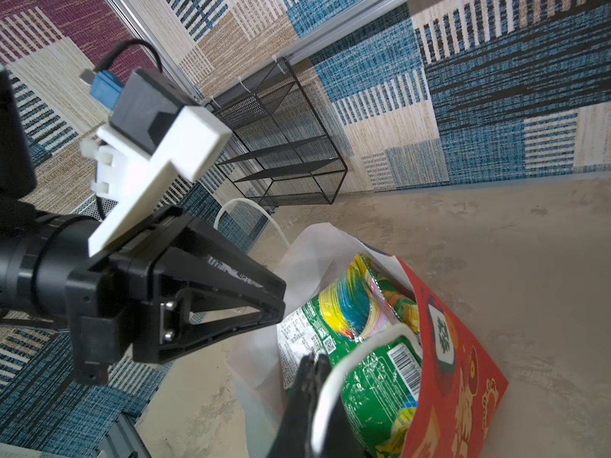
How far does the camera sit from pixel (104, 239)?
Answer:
Pixel (104, 239) sits about 14.0 cm away.
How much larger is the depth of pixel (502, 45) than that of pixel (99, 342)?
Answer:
Around 26.9 cm, I think.
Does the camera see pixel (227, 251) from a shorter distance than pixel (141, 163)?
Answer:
No
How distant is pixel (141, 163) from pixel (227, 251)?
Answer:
Roughly 7.3 cm in a straight line.
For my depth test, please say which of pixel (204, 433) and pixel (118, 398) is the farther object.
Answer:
It would be pixel (118, 398).
